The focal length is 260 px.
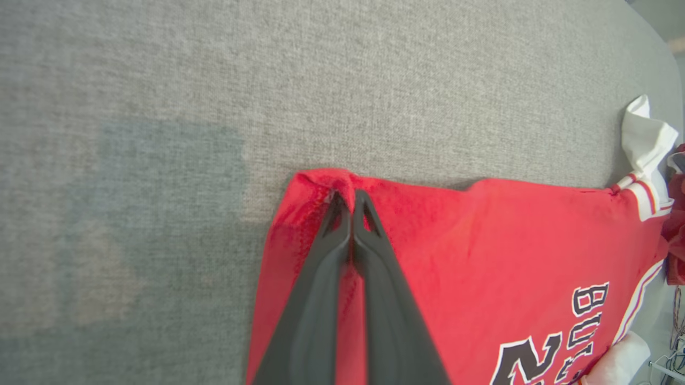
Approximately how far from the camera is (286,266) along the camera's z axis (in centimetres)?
9.6

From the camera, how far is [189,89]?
80mm

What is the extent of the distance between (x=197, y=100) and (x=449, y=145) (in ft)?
0.355

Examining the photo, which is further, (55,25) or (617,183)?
(617,183)

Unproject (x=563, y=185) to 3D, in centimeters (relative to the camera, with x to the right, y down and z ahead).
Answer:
(15.6, 0.1, 17.8)

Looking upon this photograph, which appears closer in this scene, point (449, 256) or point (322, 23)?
point (322, 23)

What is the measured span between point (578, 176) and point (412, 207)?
0.519ft

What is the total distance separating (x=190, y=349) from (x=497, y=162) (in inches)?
6.44

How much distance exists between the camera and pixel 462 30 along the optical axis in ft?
0.423

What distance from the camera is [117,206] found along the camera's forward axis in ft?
0.245

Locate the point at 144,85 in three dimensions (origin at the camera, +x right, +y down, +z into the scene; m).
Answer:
(-0.058, -0.029, 0.075)

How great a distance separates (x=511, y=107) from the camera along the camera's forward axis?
0.147 meters

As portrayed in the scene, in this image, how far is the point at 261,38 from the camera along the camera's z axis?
0.289 ft

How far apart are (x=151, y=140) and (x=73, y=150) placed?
1.9 centimetres

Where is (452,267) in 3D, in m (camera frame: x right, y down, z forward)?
(0.056, 0.042, 0.131)

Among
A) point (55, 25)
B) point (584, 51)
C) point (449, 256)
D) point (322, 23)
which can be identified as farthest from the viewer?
point (584, 51)

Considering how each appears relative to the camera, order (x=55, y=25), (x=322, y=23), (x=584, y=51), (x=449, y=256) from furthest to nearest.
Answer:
1. (x=584, y=51)
2. (x=449, y=256)
3. (x=322, y=23)
4. (x=55, y=25)

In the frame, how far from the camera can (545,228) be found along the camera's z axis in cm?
16.5

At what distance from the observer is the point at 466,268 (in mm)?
136

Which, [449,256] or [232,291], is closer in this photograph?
[232,291]

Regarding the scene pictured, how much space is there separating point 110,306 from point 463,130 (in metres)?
0.156

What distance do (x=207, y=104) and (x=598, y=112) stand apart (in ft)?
0.890

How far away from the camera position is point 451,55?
0.413ft
